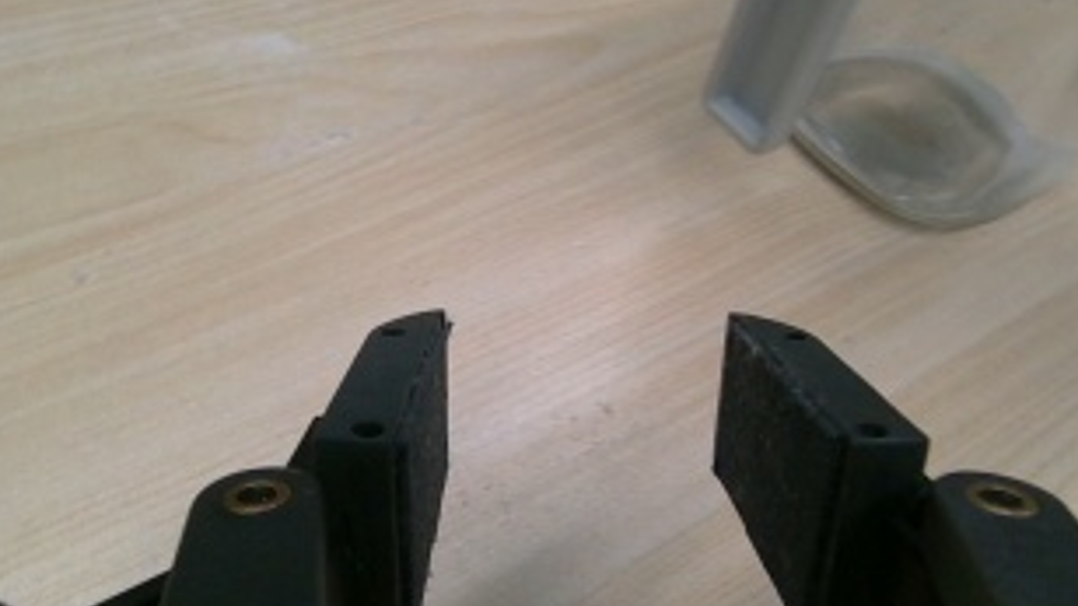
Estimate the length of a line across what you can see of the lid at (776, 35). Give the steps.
Actual span ~ 2.1 cm
Opposite edges: (736, 16), (824, 59)
Apparent span = sqrt((824 - 736)**2 + (59 - 16)**2) = 98 px
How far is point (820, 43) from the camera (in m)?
0.15
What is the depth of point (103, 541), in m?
0.12
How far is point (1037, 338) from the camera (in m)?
0.17
